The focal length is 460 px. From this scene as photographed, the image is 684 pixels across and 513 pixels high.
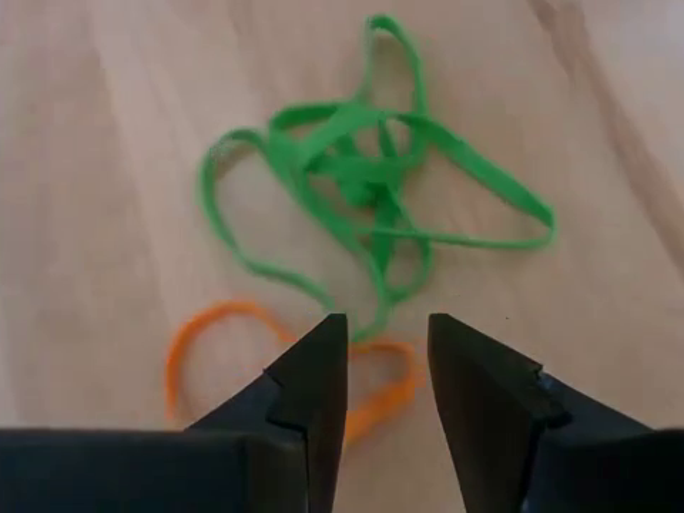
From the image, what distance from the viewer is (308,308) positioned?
13.0cm

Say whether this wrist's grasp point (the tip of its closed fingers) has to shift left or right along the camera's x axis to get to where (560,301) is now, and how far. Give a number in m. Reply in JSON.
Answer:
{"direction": "right", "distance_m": 0.047}

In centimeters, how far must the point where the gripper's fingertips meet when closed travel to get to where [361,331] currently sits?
1.8

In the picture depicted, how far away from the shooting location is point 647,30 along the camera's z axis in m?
0.14

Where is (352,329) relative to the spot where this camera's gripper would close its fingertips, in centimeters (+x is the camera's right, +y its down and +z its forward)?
(-0.9, 0.0, 1.8)

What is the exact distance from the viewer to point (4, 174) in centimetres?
15.0

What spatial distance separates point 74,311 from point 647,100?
7.16 inches

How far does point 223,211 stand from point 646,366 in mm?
125

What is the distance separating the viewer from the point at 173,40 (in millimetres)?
158

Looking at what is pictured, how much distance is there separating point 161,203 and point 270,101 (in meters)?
0.05

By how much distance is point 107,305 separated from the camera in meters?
0.14

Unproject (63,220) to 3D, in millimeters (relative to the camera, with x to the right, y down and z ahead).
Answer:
(-86, -11, 144)

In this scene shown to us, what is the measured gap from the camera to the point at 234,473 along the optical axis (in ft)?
0.12

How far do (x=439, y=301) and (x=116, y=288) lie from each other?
0.308 feet

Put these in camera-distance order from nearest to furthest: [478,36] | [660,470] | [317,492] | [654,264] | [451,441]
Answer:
1. [660,470]
2. [317,492]
3. [451,441]
4. [654,264]
5. [478,36]

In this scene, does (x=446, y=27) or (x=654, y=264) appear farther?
(x=446, y=27)

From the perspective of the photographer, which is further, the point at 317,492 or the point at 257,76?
the point at 257,76

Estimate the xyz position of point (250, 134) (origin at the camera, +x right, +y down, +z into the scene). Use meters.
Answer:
(-0.028, -0.038, 0.143)

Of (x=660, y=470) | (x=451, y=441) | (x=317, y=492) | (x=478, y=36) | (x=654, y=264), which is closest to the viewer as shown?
(x=660, y=470)

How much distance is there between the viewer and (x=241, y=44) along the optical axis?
155mm

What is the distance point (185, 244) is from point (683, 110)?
0.504ft

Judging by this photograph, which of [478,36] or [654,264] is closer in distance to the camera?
[654,264]

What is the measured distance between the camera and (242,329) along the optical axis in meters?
0.13

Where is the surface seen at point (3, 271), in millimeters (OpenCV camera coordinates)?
(-103, 5, 141)

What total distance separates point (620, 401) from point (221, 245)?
116mm

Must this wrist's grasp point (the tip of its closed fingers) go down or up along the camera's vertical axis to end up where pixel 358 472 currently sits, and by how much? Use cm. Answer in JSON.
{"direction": "down", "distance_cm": 3.5}

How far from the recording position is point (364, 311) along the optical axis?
128mm
